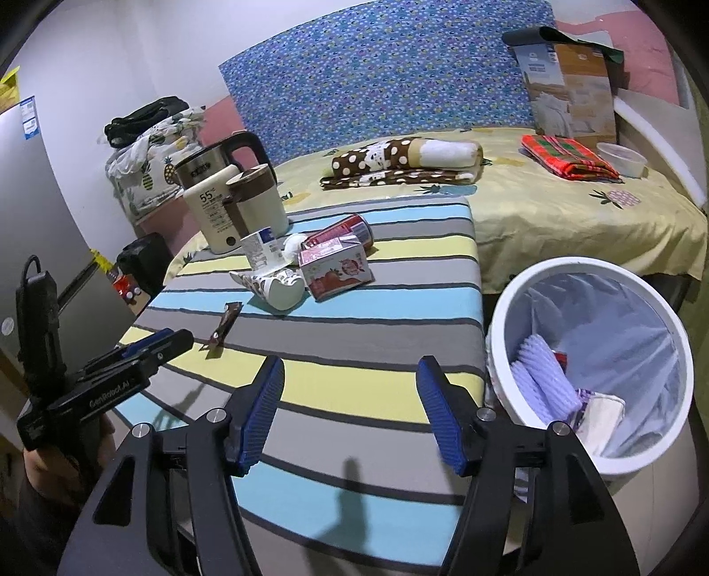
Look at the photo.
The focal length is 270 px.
For this image, is the camera closer to pixel 202,322 or not, when compared with pixel 387,87? Reply YES or NO. Answer: YES
How far are pixel 574,297 and pixel 202,322 from each other, in centimetres? Answer: Around 49.5 centimeters
What's the range from the camera to pixel 372,68, in centimetres? Answer: Around 102.9 centimeters
Does pixel 258,94 fall at a range of less than 200 centimeters from the camera? Reply YES or NO. Answer: YES
Along the optical axis, what's the offset from pixel 342,72 to pixel 343,133, in centimetres? Answer: Around 24.3 centimeters
